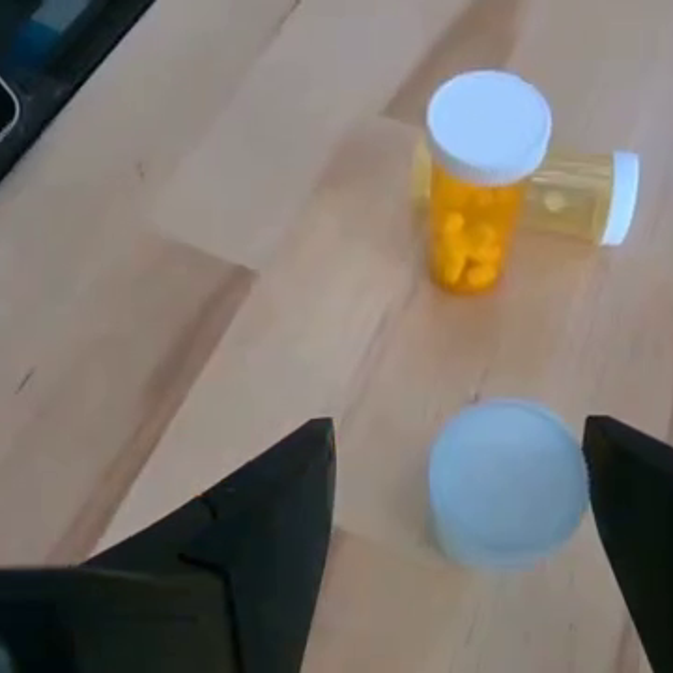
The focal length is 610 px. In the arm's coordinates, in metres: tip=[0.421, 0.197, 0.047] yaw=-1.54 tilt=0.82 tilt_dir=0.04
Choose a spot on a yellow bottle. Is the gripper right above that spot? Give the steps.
Yellow bottle: at (488, 122)
Spot straight below the gripper: (470, 440)
Gap right in the image: about 0.006 m
Gap up in the image: about 0.064 m
Image right, in the arm's axes = (cos(yaw), sin(yaw)) = (cos(-1.54), sin(-1.54)) = (0.031, -1.000)
Image up, in the arm's axes = (-sin(yaw), cos(yaw)) = (1.000, 0.031)
Move = gap right * image right + gap up * image up = 0.006 * (0.031, -1.000) + 0.064 * (1.000, 0.031) = (0.064, -0.004) m
Target = tip + move = (0.421, 0.197) + (0.064, -0.004) = (0.485, 0.193) m
Distance to move = sqrt(0.064^2 + (-0.004)^2) = 0.064 m
Lined up (within 0.02 m)? 0.064 >= 0.02, so no
